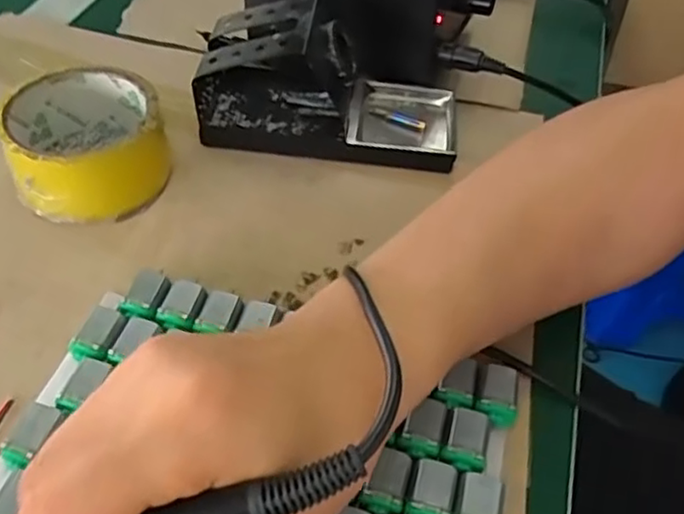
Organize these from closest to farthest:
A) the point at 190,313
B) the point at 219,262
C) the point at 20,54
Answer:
the point at 190,313 < the point at 219,262 < the point at 20,54

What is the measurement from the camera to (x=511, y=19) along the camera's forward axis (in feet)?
1.82

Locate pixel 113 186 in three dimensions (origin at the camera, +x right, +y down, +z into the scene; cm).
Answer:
(-12.5, -3.8, 35.8)

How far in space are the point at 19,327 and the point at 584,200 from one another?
0.898 feet

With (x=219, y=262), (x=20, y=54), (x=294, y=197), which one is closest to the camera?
(x=219, y=262)

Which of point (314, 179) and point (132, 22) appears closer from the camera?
point (314, 179)

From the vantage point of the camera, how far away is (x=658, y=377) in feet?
3.92

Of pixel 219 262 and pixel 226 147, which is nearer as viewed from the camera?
pixel 219 262

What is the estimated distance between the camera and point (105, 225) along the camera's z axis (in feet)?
1.20

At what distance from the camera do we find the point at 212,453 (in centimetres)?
17.9

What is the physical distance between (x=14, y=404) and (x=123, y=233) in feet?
0.36

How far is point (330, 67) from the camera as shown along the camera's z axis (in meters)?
0.38

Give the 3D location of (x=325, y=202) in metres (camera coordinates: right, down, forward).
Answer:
(-0.010, -0.033, 0.392)

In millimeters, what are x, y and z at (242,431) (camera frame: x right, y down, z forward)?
(-28, 49, 183)

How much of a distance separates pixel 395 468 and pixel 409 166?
0.20 m

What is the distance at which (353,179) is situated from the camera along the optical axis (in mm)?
405

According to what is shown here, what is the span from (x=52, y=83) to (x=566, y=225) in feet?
0.97

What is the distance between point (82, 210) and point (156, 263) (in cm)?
5.3

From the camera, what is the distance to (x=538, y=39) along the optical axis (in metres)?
0.56

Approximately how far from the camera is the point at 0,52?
0.45 m

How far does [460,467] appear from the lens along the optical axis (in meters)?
0.28

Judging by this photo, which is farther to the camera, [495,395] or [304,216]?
[304,216]

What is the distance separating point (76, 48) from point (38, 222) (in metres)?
0.17
